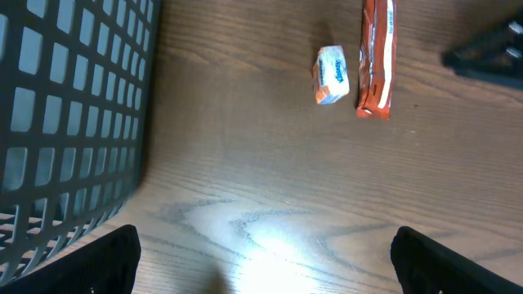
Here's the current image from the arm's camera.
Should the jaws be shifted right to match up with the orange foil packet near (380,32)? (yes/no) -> Yes.
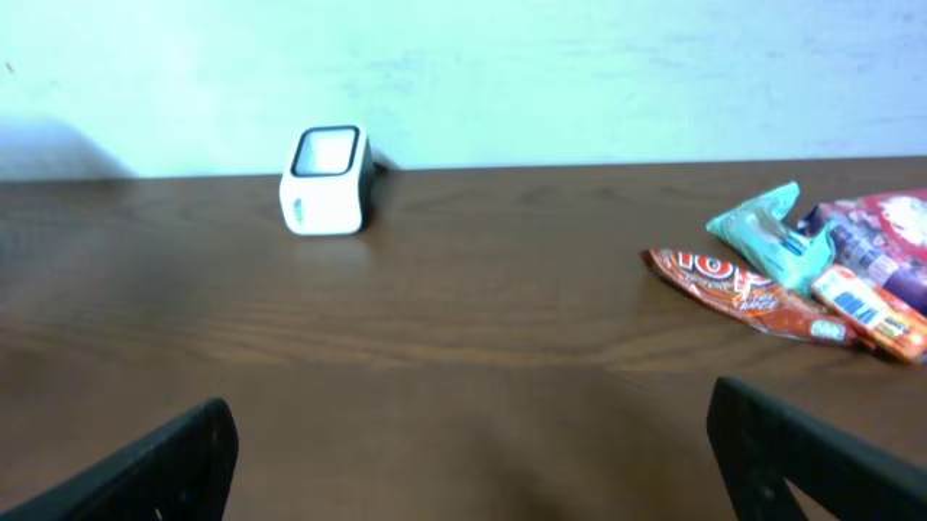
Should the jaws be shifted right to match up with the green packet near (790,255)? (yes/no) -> Yes.
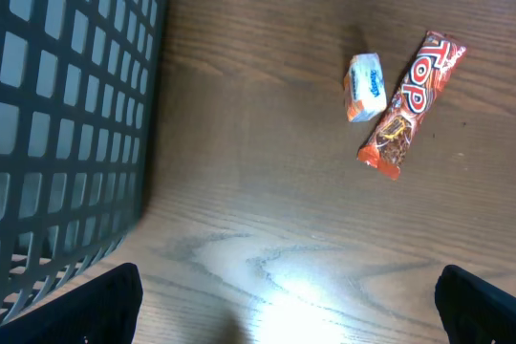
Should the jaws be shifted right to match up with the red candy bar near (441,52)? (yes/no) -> Yes.
